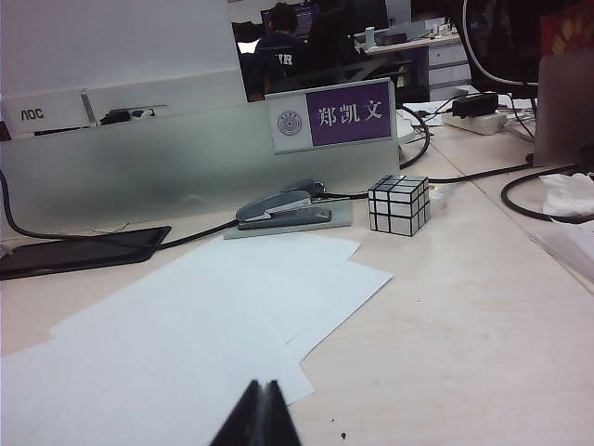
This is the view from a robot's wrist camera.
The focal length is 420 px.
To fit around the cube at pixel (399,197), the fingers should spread 0.076 m.
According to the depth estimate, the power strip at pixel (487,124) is 0.862 m from the camera.
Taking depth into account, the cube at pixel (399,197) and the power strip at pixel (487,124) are 0.467 m apart.
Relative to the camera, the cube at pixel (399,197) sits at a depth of 0.510 m.
